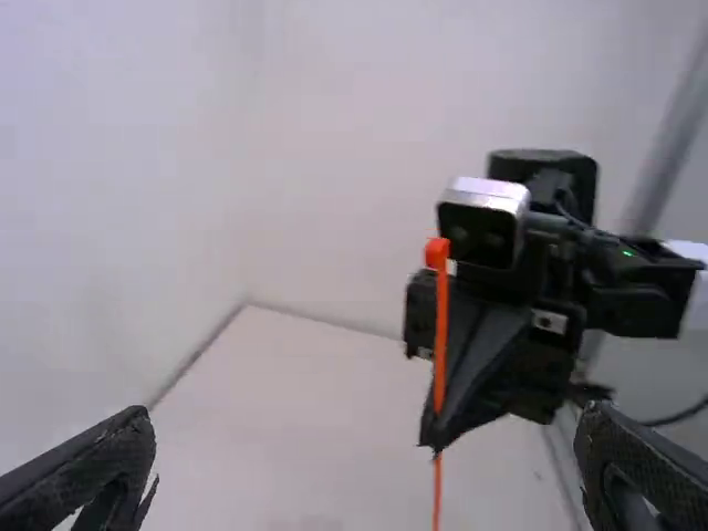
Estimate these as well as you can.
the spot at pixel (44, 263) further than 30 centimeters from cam Yes
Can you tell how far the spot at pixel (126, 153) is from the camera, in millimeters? 546 millimeters
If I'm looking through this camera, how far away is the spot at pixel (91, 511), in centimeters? 8.0 centimeters
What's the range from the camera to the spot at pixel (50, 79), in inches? 16.6 inches
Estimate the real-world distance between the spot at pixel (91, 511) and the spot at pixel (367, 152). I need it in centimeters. 84.8 centimeters
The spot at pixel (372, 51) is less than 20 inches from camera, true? No
